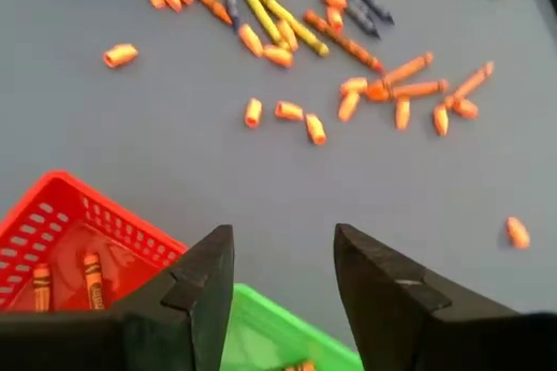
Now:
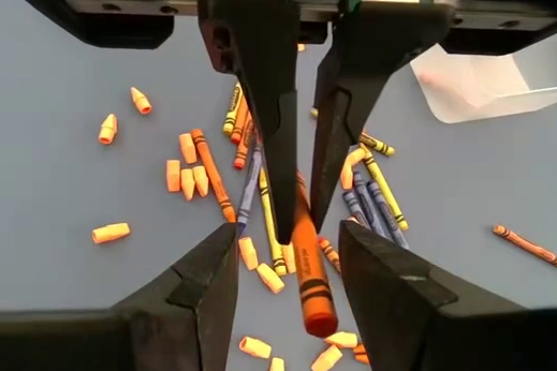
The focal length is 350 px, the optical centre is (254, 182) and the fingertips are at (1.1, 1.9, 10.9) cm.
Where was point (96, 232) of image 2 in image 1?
[108, 54]
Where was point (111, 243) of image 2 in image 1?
[122, 67]
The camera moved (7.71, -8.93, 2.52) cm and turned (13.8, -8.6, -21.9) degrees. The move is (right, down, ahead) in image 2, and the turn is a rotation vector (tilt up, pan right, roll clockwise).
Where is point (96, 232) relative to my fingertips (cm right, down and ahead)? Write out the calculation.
Match in image 1: (108, 54)
Lens distortion: small
Corrected for the turn = (108, 54) rotated by (-13.8, 8.6, 21.9) degrees = (209, 114)
Disparity in y = 114 − 232 = -118 px
Pixels from centre = 114 − 182 = -68 px
Depth = (focal length × move down − pixels from centre × move ahead) ÷ disparity = (350 × (-8.93) − (-68) × 2.52) ÷ (-118) = (-3125.5 − (-171.36)) ÷ (-118) = -2954.14 ÷ (-118) = 25.0 cm
Right of the camera = (x − centre x) × depth ÷ focal length = (96 − 254) × 25.0 ÷ 350 = -11.3 cm
Down from the camera = (y − centre y) × depth ÷ focal length = (232 − 182) × 25.0 ÷ 350 = 3.6 cm
Offset = (right, down, depth) − fingertips = (-11.3, 3.6, 25.0) − (1.1, 1.9, 10.9) = (-12.4, 1.7, 14.1) cm
Between the fingers? no
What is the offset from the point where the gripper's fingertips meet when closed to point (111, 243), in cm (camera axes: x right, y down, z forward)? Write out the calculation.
Match in image 1: (122, 67)
Lens distortion: small
Corrected for the turn = (122, 67) rotated by (-13.8, 8.6, 21.9) degrees = (216, 129)
Disparity in y = 129 − 243 = -114 px
Pixels from centre = 129 − 182 = -53 px
Depth = (focal length × move down − pixels from centre × move ahead) ÷ disparity = (350 × (-8.93) − (-53) × 2.52) ÷ (-114) = (-3125.5 − (-133.56)) ÷ (-114) = -2991.94 ÷ (-114) = 26.2 cm
Right of the camera = (x − centre x) × depth ÷ focal length = (111 − 254) × 26.2 ÷ 350 = -10.7 cm
Down from the camera = (y − centre y) × depth ÷ focal length = (243 − 182) × 26.2 ÷ 350 = 4.6 cm
Offset = (right, down, depth) − fingertips = (-10.7, 4.6, 26.2) − (1.1, 1.9, 10.9) = (-11.8, 2.7, 15.3) cm
Between the fingers? no
